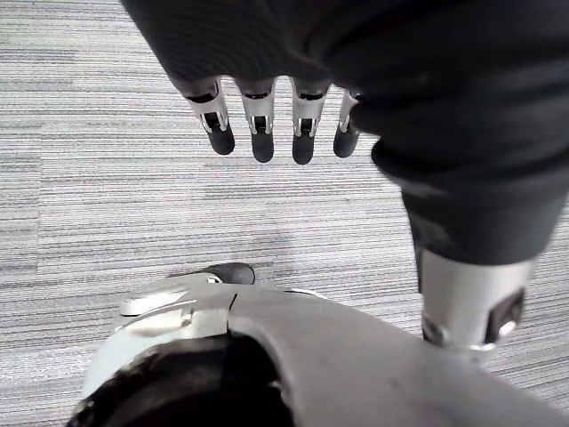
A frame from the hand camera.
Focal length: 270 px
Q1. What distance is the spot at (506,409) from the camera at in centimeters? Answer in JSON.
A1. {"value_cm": 6.2}

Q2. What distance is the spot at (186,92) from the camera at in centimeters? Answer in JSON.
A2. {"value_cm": 11.6}

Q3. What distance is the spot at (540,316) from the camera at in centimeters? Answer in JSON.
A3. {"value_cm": 69.4}

